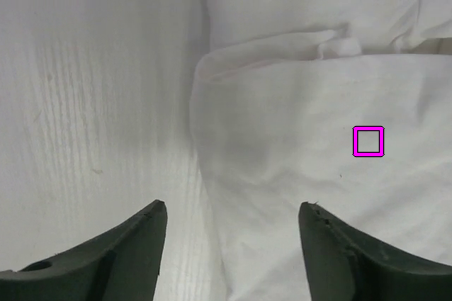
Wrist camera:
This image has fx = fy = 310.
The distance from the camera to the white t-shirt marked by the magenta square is 0.194 m.
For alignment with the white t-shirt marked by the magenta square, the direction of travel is right.
